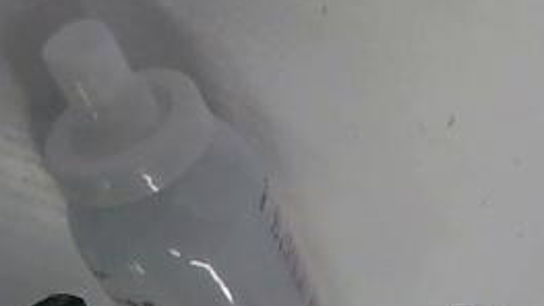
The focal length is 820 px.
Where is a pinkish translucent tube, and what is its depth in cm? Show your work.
Pixel: (214, 284)
Edge pixels: (111, 299), (284, 225)
Apparent size = √((284 − 111)² + (299 − 225)²) = 188 px
True size ≈ 4.1 cm
Depth = focal length × true size / apparent size = 820 × 4.1 / 188 = 17.9 cm
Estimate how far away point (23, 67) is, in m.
0.171
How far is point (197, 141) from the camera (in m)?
0.160
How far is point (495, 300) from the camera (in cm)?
30.0
